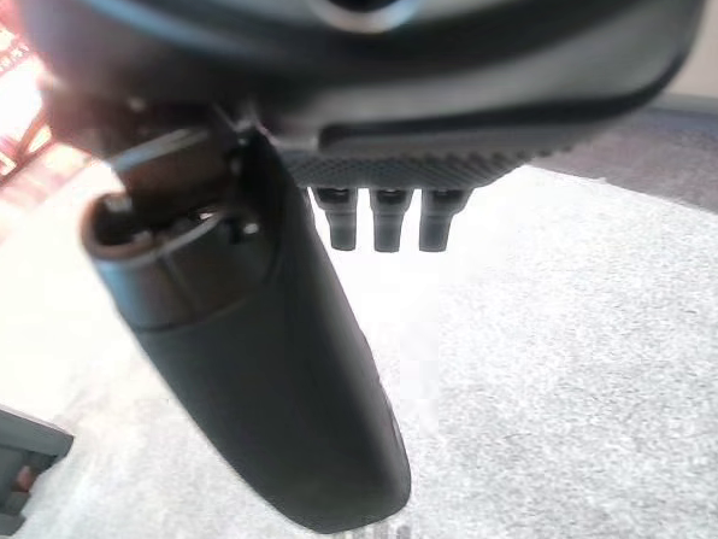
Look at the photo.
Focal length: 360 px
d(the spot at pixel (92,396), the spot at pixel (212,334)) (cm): 112.6
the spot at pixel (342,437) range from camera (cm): 8.8
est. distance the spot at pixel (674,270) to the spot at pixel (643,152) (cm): 25.2
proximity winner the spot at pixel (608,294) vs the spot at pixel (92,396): spot at pixel (608,294)
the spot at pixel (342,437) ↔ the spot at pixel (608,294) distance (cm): 52.4
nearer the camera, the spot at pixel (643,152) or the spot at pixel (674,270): spot at pixel (674,270)
